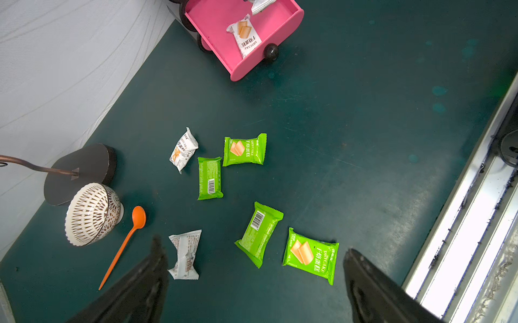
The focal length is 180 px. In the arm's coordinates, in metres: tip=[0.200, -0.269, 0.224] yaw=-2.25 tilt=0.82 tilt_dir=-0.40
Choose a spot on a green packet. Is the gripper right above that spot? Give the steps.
Green packet: at (267, 216)
Spot straight below the gripper: (293, 232)
Error right in the picture ~ -0.040 m
Error up in the picture ~ 0.022 m
Picture right, in the arm's axes = (cos(yaw), sin(yaw)) = (cos(-2.25), sin(-2.25)) = (-0.628, -0.778)
Picture up, in the arm's axes = (-sin(yaw), cos(yaw)) = (0.778, -0.628)
Move = error right * picture right + error up * picture up = -0.040 * (-0.628, -0.778) + 0.022 * (0.778, -0.628) = (0.042, 0.017) m
New position = tip + move = (0.200, -0.269) + (0.042, 0.017) = (0.242, -0.252) m
Length of the move = sqrt(0.042**2 + 0.017**2) = 0.045 m
Lined up (within 0.02 m)? 0.045 >= 0.02, so no
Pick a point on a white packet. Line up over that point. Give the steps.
White packet: at (186, 241)
Spot straight below the gripper: (293, 232)
Error right in the picture ~ -0.182 m
Error up in the picture ~ -0.016 m
Picture right, in the arm's axes = (cos(yaw), sin(yaw)) = (cos(-2.25), sin(-2.25)) = (-0.628, -0.778)
Picture up, in the arm's axes = (-sin(yaw), cos(yaw)) = (0.778, -0.628)
Move = error right * picture right + error up * picture up = -0.182 * (-0.628, -0.778) + (-0.016) * (0.778, -0.628) = (0.102, 0.152) m
New position = tip + move = (0.200, -0.269) + (0.102, 0.152) = (0.302, -0.117) m
Length of the move = sqrt(0.102**2 + 0.152**2) = 0.183 m
Already lined up (within 0.02 m)? 0.183 >= 0.02, so no
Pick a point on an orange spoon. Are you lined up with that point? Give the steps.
Orange spoon: at (139, 214)
Spot straight below the gripper: (293, 232)
Error right in the picture ~ -0.304 m
Error up in the picture ~ 0.027 m
Picture right, in the arm's axes = (cos(yaw), sin(yaw)) = (cos(-2.25), sin(-2.25)) = (-0.628, -0.778)
Picture up, in the arm's axes = (-sin(yaw), cos(yaw)) = (0.778, -0.628)
Move = error right * picture right + error up * picture up = -0.304 * (-0.628, -0.778) + 0.027 * (0.778, -0.628) = (0.212, 0.220) m
New position = tip + move = (0.200, -0.269) + (0.212, 0.220) = (0.412, -0.049) m
Length of the move = sqrt(0.212**2 + 0.220**2) = 0.306 m
Lined up (within 0.02 m)? 0.306 >= 0.02, so no
